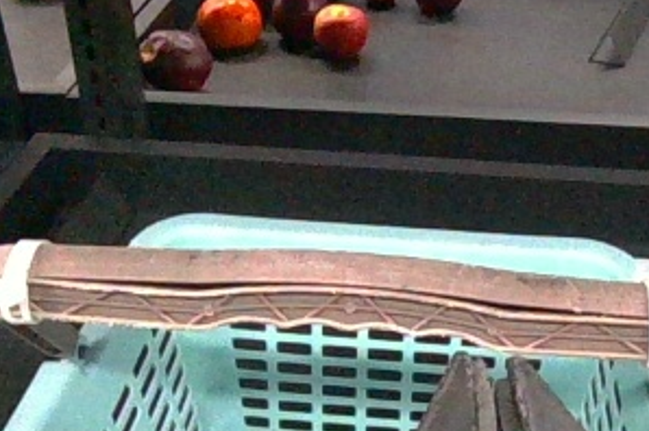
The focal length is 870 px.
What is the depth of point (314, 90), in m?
1.121
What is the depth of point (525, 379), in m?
0.090
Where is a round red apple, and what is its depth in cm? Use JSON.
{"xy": [345, 27], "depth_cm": 119.3}
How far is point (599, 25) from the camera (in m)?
1.347
